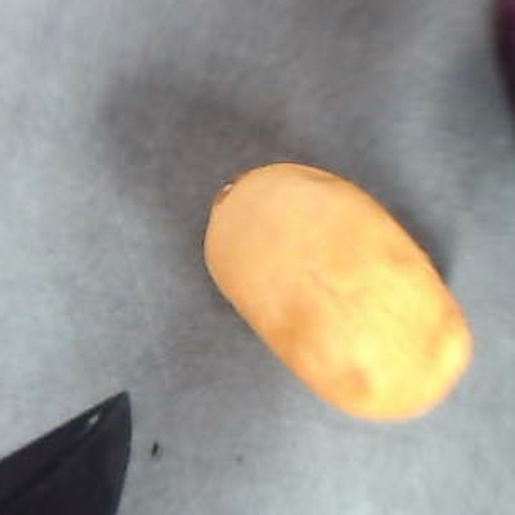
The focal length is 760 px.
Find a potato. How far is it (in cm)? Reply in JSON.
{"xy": [337, 288], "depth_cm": 21.8}
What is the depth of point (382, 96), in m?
0.282
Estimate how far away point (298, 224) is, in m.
0.217
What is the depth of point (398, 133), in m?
0.284
